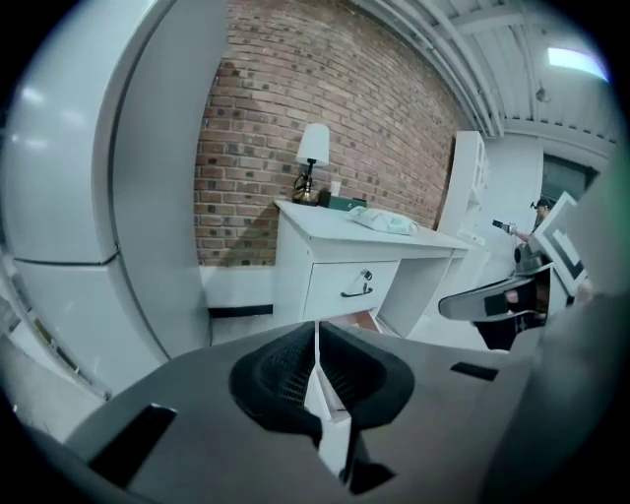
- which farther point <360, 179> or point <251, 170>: point <360, 179>
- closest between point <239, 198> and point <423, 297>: point <239, 198>
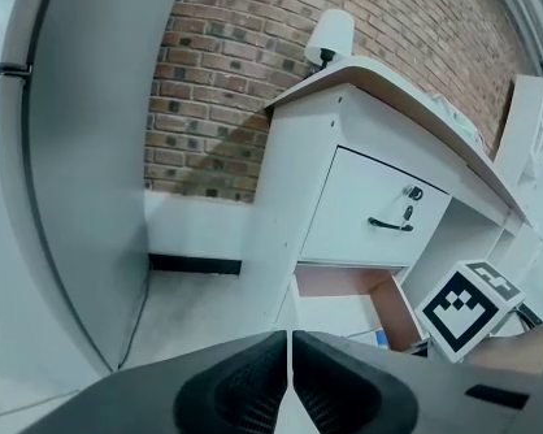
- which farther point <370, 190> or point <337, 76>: point <370, 190>
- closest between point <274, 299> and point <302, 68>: point <274, 299>
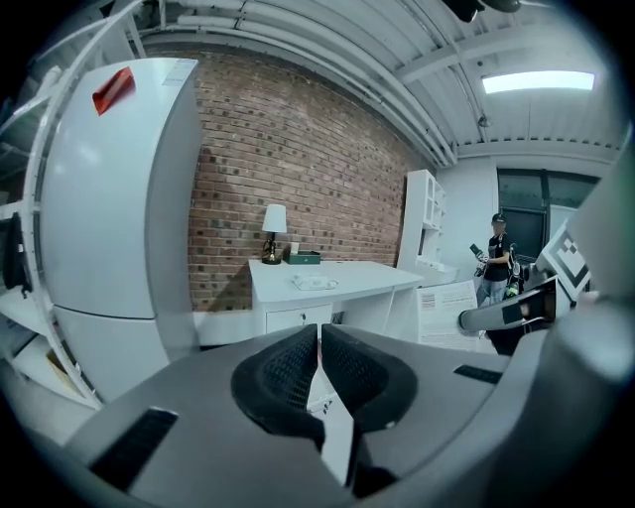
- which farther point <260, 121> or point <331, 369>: point <260, 121>
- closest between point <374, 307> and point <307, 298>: point <307, 298>
